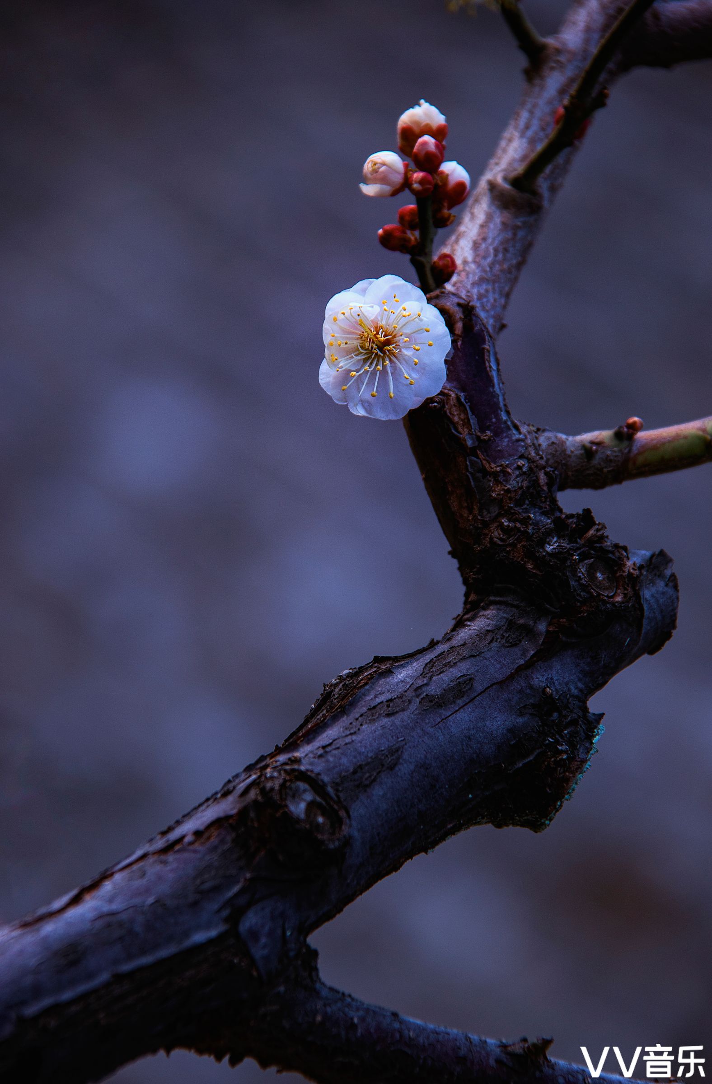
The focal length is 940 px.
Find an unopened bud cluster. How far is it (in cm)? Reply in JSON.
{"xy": [422, 184], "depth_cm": 17.7}
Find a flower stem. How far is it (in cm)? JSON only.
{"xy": [425, 245], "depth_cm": 17.9}
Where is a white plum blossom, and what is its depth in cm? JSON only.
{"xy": [382, 348], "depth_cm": 16.7}
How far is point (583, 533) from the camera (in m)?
0.170
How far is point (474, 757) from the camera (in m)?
0.143
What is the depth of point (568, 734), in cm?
15.3
